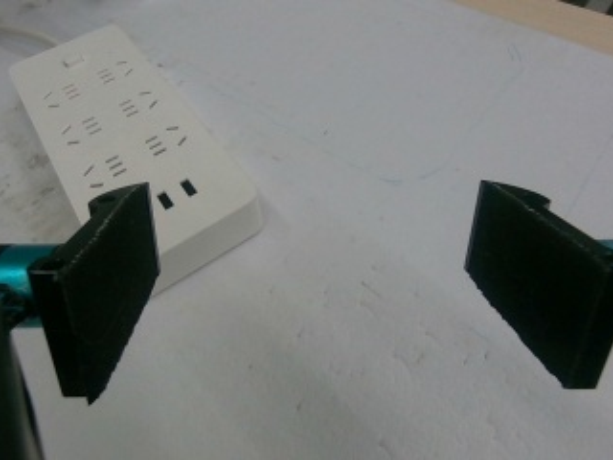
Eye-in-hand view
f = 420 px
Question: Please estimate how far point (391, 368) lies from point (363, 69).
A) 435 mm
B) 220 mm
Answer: B) 220 mm

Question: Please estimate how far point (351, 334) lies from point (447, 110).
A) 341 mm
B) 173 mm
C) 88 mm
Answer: B) 173 mm

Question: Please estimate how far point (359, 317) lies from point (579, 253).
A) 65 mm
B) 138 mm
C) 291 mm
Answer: B) 138 mm

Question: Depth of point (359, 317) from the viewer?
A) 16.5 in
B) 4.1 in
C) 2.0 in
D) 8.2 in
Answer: D) 8.2 in

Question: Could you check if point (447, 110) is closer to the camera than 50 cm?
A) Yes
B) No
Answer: A) Yes

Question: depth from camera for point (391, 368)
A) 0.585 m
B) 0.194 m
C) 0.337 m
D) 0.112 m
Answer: B) 0.194 m

